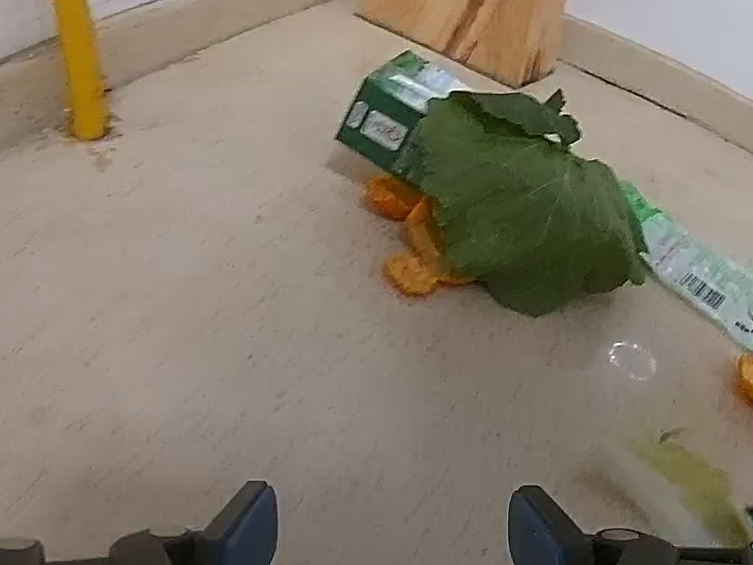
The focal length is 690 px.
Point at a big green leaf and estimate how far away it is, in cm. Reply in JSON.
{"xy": [529, 214], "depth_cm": 29.3}
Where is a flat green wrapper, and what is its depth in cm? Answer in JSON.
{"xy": [732, 298], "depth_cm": 34.5}
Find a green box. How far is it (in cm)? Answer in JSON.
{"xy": [389, 121], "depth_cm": 30.3}
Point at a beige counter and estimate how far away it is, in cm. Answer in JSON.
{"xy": [108, 324], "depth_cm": 24.5}
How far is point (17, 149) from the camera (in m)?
0.309
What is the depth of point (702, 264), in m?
0.361
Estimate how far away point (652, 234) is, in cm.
37.1
